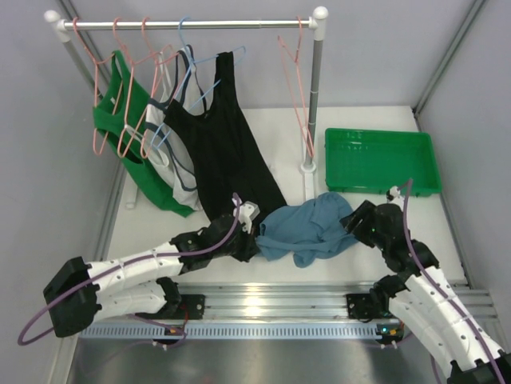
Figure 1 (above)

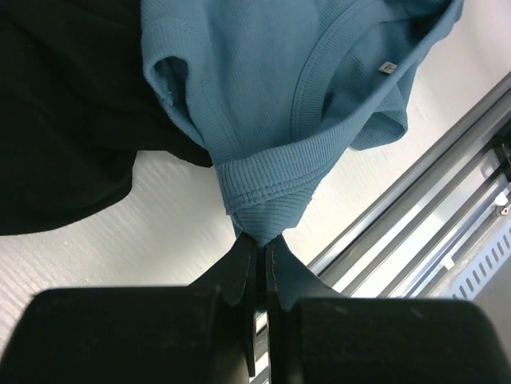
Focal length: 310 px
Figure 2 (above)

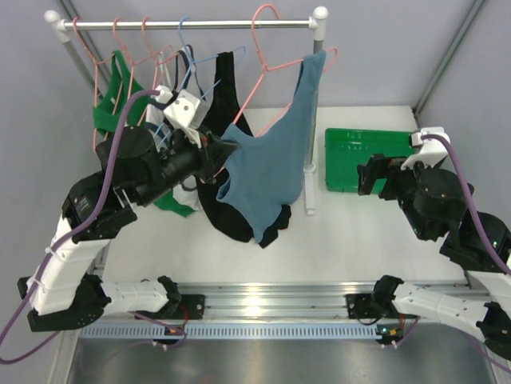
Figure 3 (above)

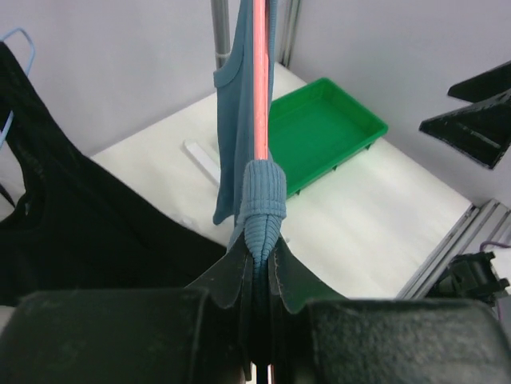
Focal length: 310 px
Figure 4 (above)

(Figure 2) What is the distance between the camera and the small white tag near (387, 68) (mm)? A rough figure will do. Depth: 202 mm.
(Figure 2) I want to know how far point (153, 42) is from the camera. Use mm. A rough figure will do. Maybe 133 mm.
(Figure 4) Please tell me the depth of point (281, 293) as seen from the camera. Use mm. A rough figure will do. Approximately 72 mm.
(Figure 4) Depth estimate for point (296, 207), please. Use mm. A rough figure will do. About 723 mm from the camera.
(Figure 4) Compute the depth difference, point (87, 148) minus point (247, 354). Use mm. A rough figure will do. About 688 mm further away.
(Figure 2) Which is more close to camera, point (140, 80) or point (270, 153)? Point (270, 153), by the look of it.
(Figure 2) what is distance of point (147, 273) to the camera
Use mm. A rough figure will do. It's 196 mm away.
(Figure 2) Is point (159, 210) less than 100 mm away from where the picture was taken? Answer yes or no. no
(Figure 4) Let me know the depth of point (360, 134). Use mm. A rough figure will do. Depth: 863 mm.
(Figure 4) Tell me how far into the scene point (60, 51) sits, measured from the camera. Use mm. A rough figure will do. Somewhere near 570 mm.
